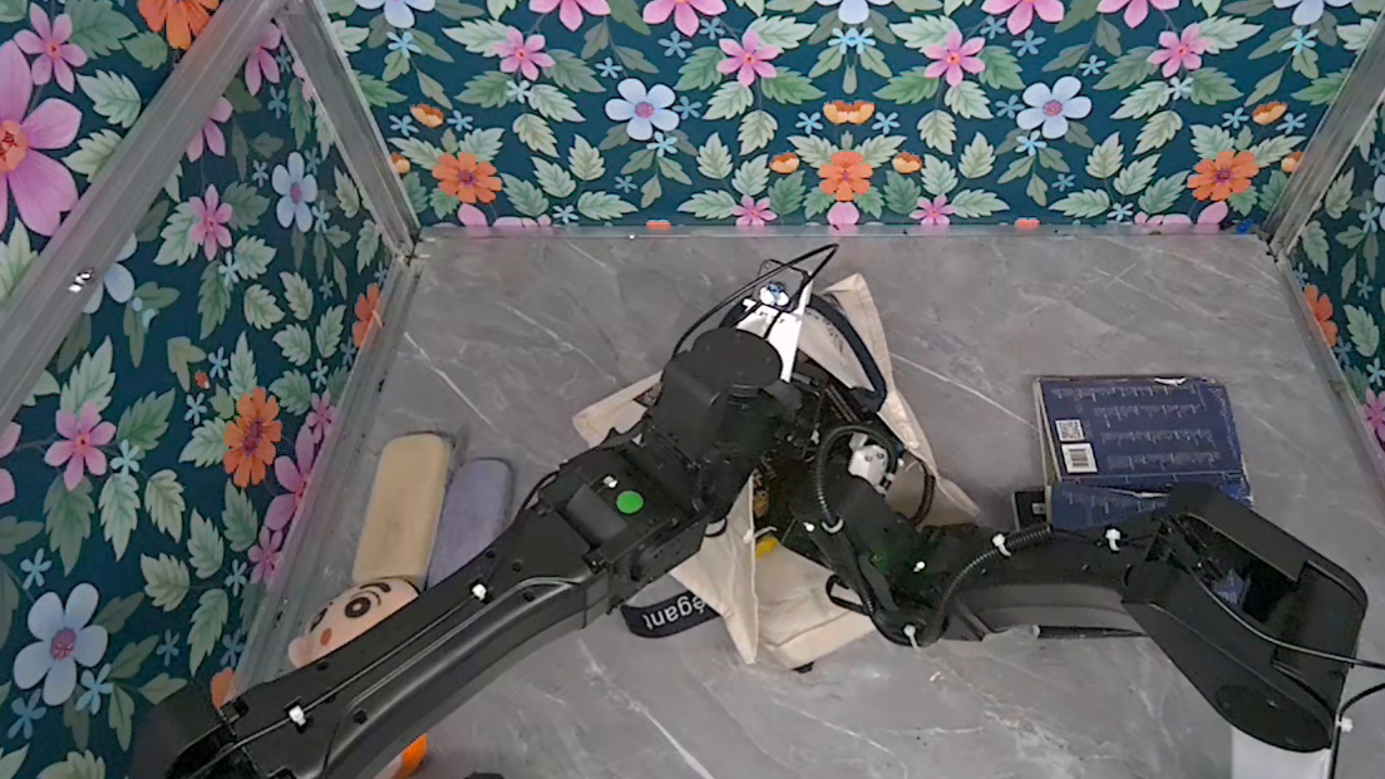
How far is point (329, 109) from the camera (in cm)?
107.3
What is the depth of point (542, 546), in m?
0.511
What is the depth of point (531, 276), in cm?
118.9
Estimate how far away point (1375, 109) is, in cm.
107.8
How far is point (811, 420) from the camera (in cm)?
66.6
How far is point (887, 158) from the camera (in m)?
1.179
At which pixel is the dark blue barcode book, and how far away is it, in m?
(1156, 430), 0.972 m
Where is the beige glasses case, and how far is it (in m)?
(410, 484), 0.954 m
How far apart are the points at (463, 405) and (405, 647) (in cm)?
63.8
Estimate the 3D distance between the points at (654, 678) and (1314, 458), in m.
0.742
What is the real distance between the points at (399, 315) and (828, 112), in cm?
60.1
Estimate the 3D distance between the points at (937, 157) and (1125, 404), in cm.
39.4
